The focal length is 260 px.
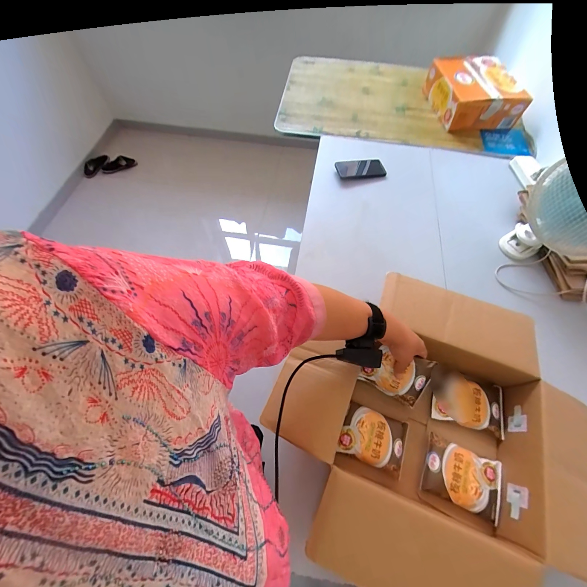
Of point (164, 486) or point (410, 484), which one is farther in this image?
point (410, 484)

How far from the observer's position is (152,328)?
0.511ft

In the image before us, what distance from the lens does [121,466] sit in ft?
0.466

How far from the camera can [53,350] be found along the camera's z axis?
124mm

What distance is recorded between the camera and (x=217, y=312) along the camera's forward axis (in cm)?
21.1

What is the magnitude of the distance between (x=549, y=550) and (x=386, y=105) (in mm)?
1334

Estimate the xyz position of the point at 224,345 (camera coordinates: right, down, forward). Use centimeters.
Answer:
(-5.8, 4.4, 22.2)

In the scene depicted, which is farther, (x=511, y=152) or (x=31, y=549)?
(x=511, y=152)

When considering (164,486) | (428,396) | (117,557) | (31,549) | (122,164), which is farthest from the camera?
(122,164)

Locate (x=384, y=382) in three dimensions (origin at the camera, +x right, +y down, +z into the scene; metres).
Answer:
(0.179, 0.175, 0.519)

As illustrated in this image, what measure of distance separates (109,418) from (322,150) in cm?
93.4

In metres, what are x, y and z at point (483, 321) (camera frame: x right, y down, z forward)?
(0.386, 0.058, 0.534)

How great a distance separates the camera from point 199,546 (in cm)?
16.9

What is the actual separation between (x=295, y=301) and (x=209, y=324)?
0.144 m

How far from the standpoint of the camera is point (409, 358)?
0.474 m

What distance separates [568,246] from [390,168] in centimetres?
51.2

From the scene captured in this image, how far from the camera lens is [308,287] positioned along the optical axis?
0.353 m

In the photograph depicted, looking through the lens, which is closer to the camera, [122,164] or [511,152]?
[511,152]

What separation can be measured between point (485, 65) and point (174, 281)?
140.0 cm

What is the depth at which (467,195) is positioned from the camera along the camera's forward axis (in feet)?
2.749

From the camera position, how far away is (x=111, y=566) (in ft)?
0.427

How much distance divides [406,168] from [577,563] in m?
0.939

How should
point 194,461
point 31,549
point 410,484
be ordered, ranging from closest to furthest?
point 31,549
point 194,461
point 410,484
